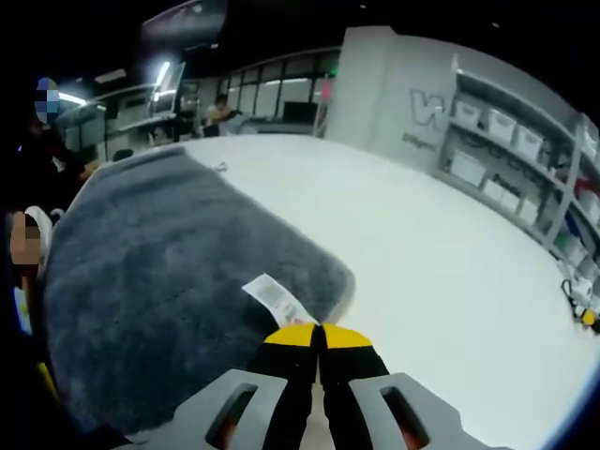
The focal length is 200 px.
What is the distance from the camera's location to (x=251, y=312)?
0.393ft

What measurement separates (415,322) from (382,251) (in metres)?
0.092

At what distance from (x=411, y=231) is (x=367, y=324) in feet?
0.598

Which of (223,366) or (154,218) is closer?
(223,366)

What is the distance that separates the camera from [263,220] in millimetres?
221

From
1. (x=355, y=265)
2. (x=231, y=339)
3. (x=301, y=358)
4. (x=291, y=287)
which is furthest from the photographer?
(x=355, y=265)

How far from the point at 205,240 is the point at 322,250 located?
0.114m

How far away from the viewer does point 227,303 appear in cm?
12.1

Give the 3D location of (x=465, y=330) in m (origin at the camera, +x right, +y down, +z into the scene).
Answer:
(0.136, 0.087, 0.120)

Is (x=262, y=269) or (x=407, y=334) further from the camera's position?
(x=262, y=269)

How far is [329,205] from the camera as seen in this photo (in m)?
0.282

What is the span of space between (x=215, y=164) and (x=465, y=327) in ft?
1.625

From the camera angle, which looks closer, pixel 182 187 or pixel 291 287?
pixel 291 287

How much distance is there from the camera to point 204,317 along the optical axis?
108mm

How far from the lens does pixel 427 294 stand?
0.514ft

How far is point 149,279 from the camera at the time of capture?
11.9 centimetres

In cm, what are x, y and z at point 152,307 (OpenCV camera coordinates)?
(-11.5, 5.4, 10.2)

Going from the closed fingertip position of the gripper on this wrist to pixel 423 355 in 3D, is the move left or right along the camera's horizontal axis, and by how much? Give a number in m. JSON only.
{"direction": "right", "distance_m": 0.067}

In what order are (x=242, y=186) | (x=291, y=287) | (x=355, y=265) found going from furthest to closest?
(x=242, y=186) > (x=355, y=265) > (x=291, y=287)

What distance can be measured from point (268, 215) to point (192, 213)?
9.4 cm

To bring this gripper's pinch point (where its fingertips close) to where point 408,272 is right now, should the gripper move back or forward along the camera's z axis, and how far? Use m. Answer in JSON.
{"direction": "forward", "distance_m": 0.054}

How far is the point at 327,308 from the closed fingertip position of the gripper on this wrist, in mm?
5

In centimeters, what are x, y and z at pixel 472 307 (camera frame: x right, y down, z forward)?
(16.7, 7.7, 14.5)

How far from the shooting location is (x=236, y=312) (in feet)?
0.385

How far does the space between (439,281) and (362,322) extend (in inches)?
4.33

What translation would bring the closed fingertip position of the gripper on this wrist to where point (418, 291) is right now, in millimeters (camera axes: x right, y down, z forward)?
(88, -1, 33)

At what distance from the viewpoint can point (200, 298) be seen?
11.8 cm
